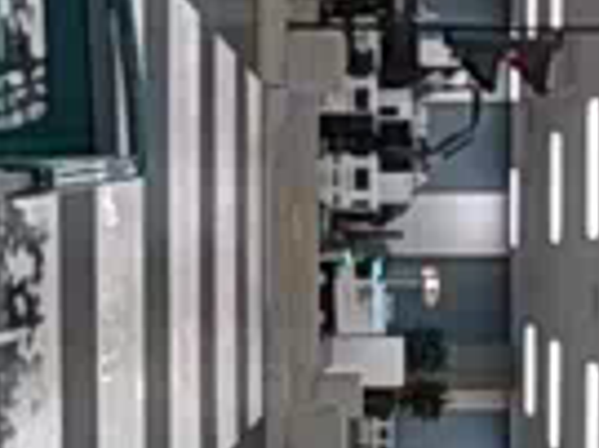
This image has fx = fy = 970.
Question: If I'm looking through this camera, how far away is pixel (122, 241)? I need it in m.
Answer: 3.43

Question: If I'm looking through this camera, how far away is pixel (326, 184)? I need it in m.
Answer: 9.35

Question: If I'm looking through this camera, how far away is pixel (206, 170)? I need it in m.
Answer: 4.82

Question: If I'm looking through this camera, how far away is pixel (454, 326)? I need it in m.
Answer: 12.07

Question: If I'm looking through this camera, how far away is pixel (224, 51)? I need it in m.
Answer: 5.27

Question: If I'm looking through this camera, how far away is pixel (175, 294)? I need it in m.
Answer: 4.18

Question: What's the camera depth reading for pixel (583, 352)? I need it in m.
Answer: 8.79

